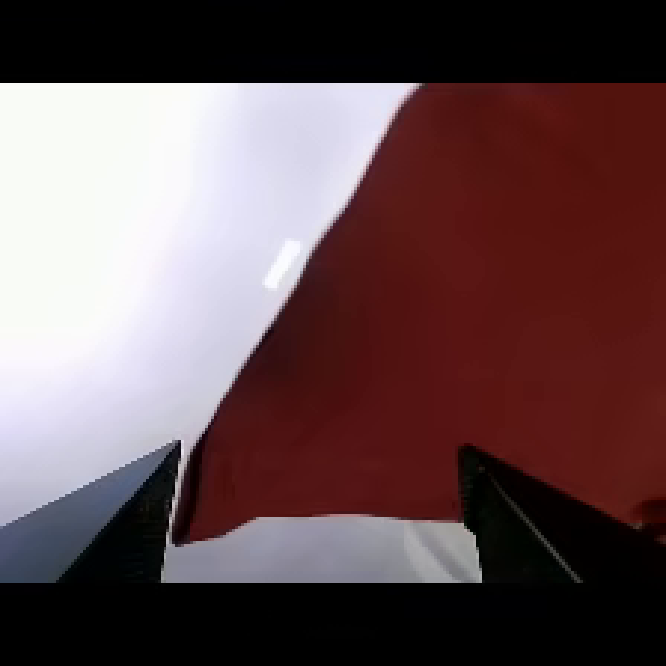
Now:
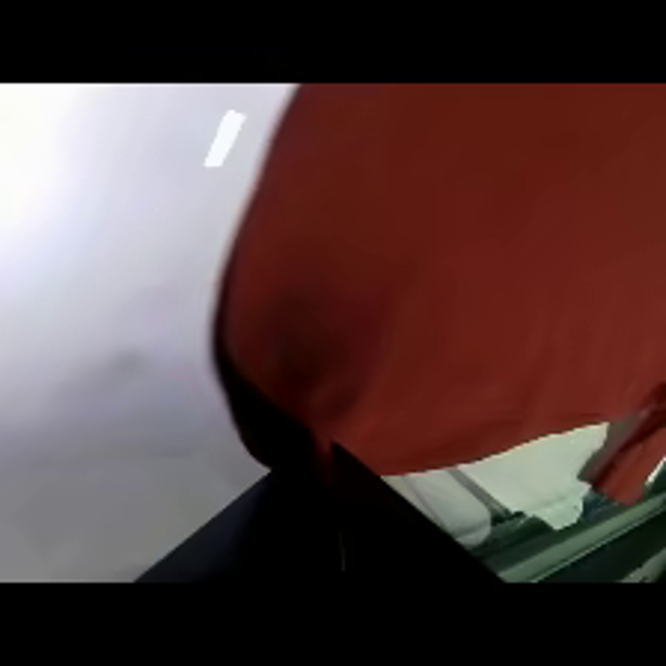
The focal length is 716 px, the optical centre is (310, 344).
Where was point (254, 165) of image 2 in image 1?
[297, 263]
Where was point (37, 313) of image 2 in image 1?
[151, 339]
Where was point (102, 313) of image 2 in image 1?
[189, 347]
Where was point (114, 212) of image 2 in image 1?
[207, 282]
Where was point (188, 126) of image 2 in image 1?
[259, 235]
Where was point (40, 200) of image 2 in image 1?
[167, 269]
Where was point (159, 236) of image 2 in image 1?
[232, 301]
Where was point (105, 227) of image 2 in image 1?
[201, 291]
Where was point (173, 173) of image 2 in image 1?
[246, 263]
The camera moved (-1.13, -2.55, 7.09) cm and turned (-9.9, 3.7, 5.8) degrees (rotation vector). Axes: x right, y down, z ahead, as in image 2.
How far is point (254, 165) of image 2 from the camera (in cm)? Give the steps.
In image 1: (297, 263)
Lens distortion: small
Corrected for the turn = (297, 263) rotated by (9.9, -3.7, -5.8) degrees = (234, 138)
Parallax in y = 138 − 165 = -27 px
Pixels from centre = 138 − 344 = -206 px
Depth = (focal length × move down − pixels from centre × move ahead) / parallax = (716 × (-2.55) − (-206) × 7.09) / (-27) = (-1825.8 − (-1460.54)) / (-27) = -365.26 / (-27) = 13.5 cm
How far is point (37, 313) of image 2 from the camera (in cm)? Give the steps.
In image 1: (151, 339)
Lens distortion: small
Corrected for the turn = (151, 339) rotated by (9.9, -3.7, -5.8) degrees = (93, 232)
Parallax in y = 232 − 313 = -81 px
Pixels from centre = 232 − 344 = -112 px
Depth = (focal length × move down − pixels from centre × move ahead) / parallax = (716 × (-2.55) − (-112) × 7.09) / (-81) = (-1825.8 − (-794.08)) / (-81) = -1031.72 / (-81) = 12.7 cm
